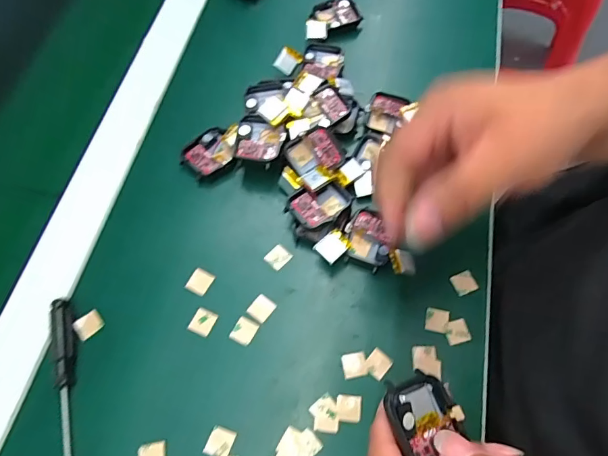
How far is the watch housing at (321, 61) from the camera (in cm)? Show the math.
Opposite edges: (302, 61), (344, 61)
Physical span ≈ 3.8 cm
Apparent span = 344 − 302 = 42 px
Focal length ≈ 420 px
Depth = focal length × physical span / apparent span = 420 × 3.8 / 42 = 38.0 cm
